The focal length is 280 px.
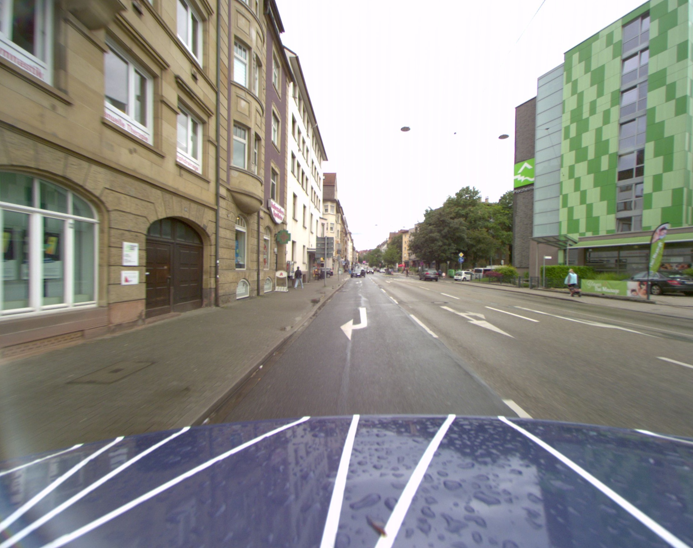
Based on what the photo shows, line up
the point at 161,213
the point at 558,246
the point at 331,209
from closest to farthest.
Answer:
the point at 161,213
the point at 558,246
the point at 331,209

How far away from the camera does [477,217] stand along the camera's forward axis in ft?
191

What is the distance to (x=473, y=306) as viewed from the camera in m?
11.5

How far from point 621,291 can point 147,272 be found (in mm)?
21210

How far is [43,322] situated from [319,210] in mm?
31568

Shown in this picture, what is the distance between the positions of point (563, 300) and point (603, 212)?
1458 centimetres

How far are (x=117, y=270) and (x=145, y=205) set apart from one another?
1719mm

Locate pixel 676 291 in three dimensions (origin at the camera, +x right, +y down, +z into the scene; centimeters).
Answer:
(1804, 93, 1472)

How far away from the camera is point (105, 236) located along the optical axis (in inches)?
231

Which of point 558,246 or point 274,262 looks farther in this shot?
point 558,246

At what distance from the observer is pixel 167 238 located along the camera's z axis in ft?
26.8

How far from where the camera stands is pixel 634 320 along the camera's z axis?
8996 millimetres

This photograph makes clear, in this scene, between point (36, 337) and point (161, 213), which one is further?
point (161, 213)

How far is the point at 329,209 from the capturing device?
50789mm

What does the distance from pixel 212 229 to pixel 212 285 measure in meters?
1.89

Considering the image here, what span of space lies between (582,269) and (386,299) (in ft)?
59.3

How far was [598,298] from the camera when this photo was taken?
15957mm

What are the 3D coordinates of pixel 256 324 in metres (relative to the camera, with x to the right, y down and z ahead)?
(-2.58, 1.45, 8.26)

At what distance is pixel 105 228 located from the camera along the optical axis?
5.85m

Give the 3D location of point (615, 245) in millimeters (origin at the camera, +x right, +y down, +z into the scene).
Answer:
(19413, -2062, 19639)

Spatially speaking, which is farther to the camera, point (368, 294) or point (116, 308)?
point (368, 294)

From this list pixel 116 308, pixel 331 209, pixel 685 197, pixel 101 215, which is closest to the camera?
pixel 101 215

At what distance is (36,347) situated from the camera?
471 centimetres
